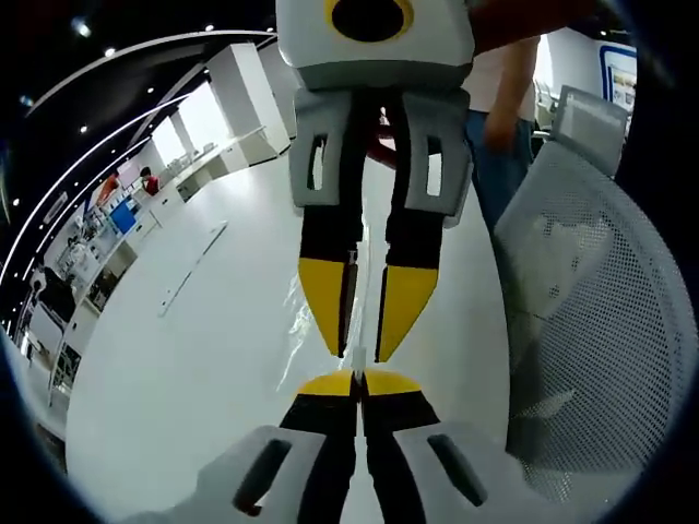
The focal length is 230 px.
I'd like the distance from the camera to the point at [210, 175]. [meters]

2.508 m

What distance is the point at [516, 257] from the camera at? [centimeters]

24.4 cm

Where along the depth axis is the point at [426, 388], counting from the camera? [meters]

0.186 m

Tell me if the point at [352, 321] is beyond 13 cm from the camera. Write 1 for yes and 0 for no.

1

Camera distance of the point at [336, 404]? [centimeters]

7.6 cm

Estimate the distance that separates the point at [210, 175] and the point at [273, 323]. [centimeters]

316.0 cm

